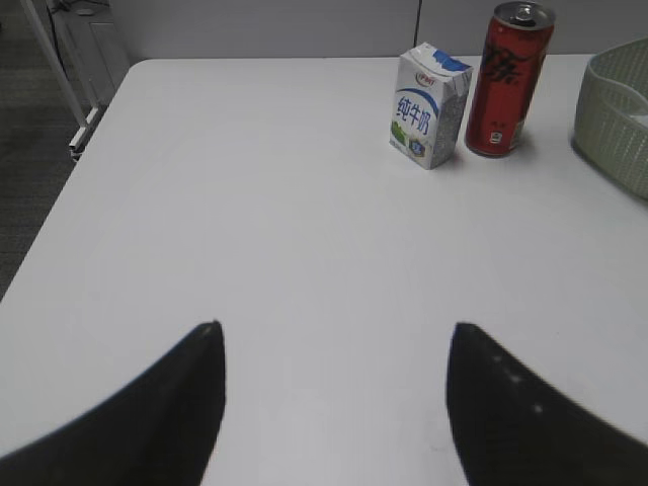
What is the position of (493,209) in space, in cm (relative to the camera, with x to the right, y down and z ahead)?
(15.9, -1.6, 46.9)

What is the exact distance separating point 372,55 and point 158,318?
466mm

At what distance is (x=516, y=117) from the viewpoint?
0.481 m

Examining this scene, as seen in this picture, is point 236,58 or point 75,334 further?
point 236,58

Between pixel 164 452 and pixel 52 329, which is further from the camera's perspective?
pixel 52 329

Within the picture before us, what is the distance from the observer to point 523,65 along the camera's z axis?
43.7 cm

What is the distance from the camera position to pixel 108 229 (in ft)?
1.508

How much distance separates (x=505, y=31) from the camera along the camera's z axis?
42.1cm

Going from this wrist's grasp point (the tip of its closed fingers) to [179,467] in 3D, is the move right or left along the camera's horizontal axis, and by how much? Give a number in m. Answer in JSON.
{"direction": "left", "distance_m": 0.028}

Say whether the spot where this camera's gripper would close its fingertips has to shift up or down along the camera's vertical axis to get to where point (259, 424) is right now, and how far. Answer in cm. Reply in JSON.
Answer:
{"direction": "down", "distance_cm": 9.9}

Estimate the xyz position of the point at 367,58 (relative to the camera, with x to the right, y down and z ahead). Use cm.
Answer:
(5.8, -22.8, 67.7)

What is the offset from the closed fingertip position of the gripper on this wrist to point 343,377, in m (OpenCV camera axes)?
(0.012, 0.075, 0.233)

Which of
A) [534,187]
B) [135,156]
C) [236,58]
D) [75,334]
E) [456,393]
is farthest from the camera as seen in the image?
[236,58]

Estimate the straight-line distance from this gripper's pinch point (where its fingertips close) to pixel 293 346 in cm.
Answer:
25.9

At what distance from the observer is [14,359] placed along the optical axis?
36.8cm

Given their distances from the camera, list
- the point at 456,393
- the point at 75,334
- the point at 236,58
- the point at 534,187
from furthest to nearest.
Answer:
the point at 236,58 → the point at 534,187 → the point at 75,334 → the point at 456,393

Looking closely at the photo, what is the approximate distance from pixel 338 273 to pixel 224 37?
0.407 m

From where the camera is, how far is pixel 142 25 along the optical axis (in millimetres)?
652

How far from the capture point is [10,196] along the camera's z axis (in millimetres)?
1572

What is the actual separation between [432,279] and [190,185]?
255mm

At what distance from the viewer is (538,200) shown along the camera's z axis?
0.476 meters

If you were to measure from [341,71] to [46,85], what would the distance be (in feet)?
6.048

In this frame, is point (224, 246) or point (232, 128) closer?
point (224, 246)

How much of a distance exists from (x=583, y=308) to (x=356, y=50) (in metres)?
0.446

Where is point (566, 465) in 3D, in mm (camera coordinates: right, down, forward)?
(32, 32, 66)

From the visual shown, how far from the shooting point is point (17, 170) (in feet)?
5.459

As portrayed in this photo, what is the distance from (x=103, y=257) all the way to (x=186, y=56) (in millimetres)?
357
